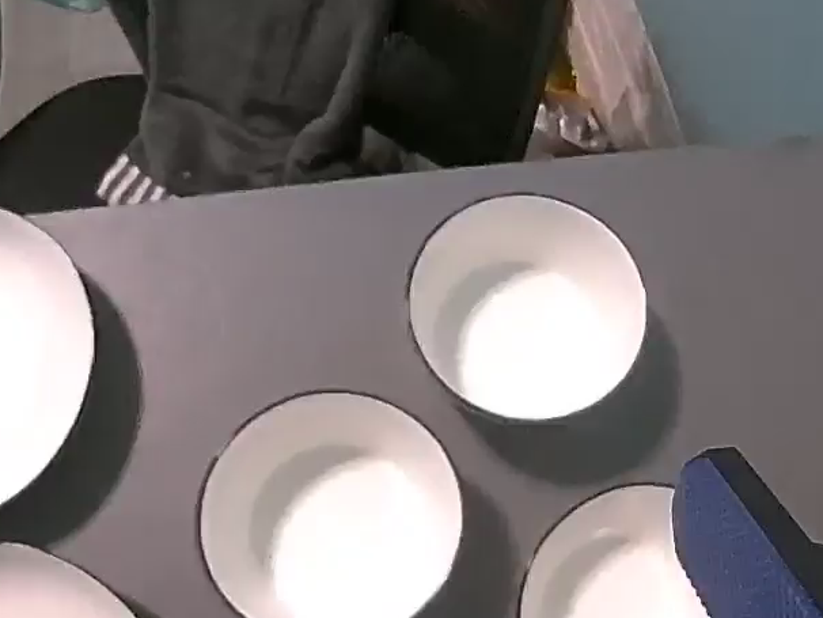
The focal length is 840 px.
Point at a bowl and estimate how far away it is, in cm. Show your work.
Location: (333, 515)
Edge pixels: (200, 519), (461, 519)
Span in the image = 461 − 200 = 261 px
Physical span ≈ 10.8 cm
Depth = focal length × physical span ÷ span in the image = 840 × 10.8 ÷ 261 = 34.8 cm
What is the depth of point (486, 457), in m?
0.371
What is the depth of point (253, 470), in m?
0.357
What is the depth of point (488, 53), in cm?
52.1
